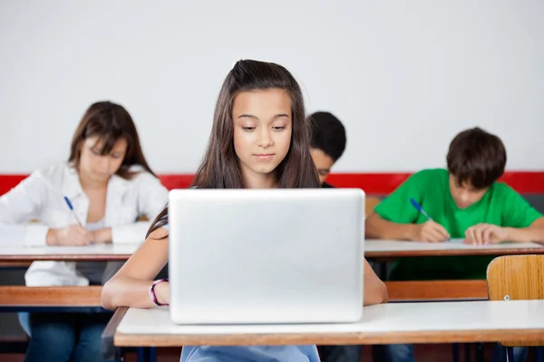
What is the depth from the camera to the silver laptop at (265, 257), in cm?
113.8
